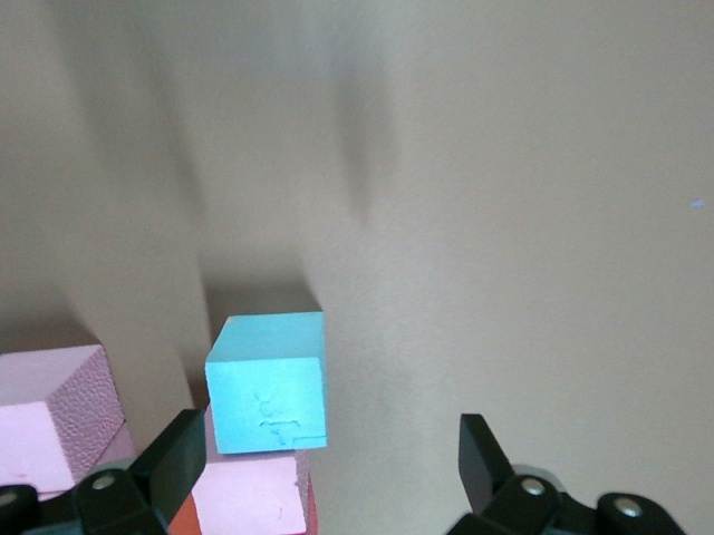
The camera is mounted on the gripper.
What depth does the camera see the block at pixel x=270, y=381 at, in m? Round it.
0.21 m
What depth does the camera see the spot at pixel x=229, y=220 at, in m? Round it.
0.25 m
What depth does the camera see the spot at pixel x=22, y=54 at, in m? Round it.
0.22 m
